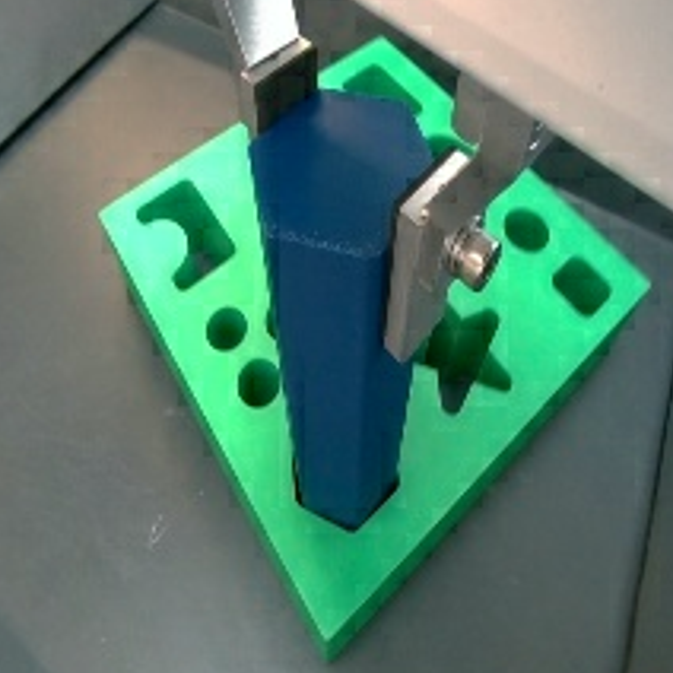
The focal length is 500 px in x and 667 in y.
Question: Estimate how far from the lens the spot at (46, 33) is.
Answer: 17 inches.

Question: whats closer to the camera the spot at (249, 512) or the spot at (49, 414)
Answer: The spot at (249, 512).

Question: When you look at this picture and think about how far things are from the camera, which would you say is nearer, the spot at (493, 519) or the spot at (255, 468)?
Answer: The spot at (255, 468).

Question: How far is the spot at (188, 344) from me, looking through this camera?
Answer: 10 inches.

